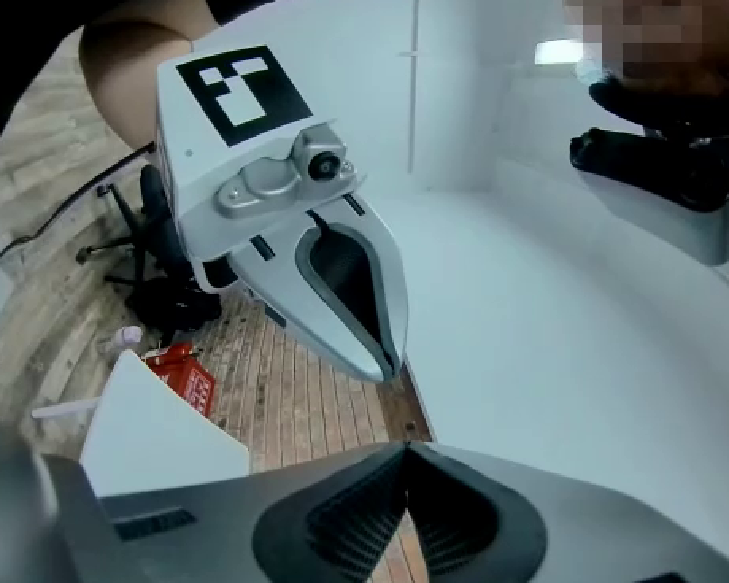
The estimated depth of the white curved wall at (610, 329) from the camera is 77.1 centimetres.
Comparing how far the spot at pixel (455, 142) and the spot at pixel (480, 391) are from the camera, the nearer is the spot at pixel (480, 391).
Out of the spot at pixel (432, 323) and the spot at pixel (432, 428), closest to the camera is the spot at pixel (432, 428).
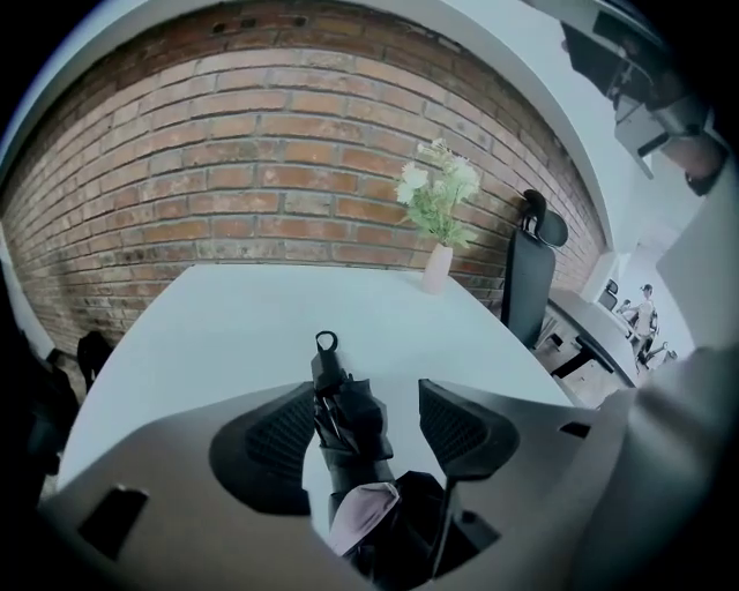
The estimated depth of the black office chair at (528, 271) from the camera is 43.3 centimetres.
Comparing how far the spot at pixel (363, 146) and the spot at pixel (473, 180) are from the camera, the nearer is the spot at pixel (473, 180).
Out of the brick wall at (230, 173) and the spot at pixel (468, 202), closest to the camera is the brick wall at (230, 173).
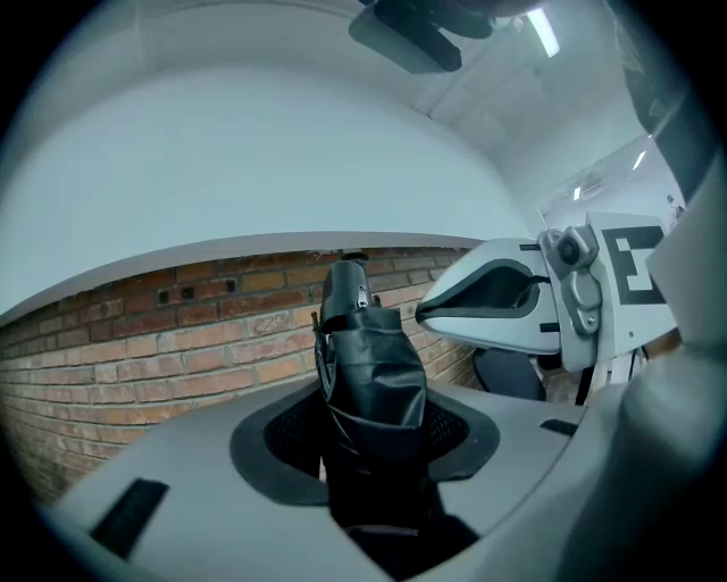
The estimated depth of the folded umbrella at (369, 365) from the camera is 7.3 centimetres.
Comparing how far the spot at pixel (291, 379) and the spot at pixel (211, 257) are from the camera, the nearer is the spot at pixel (211, 257).
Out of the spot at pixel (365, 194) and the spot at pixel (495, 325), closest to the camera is the spot at pixel (495, 325).
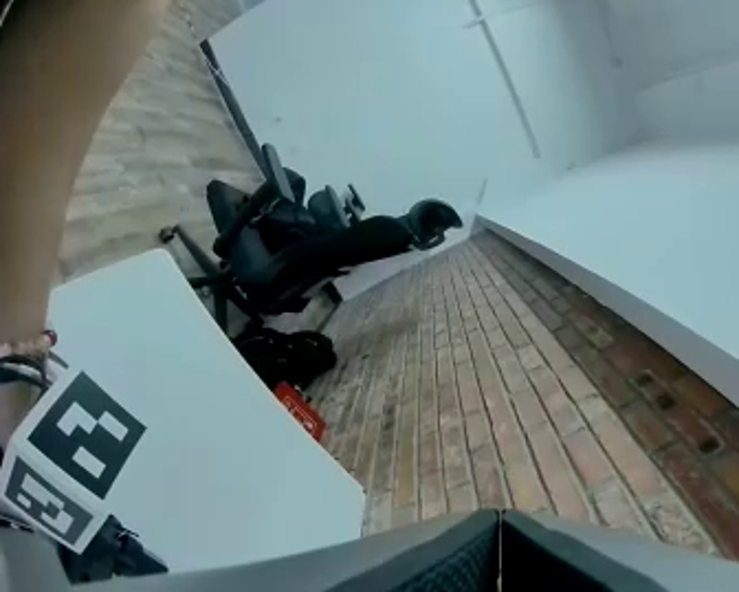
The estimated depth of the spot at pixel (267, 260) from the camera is 131.0 centimetres.
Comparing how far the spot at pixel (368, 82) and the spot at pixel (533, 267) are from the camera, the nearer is the spot at pixel (533, 267).
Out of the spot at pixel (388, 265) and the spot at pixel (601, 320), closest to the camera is the spot at pixel (601, 320).
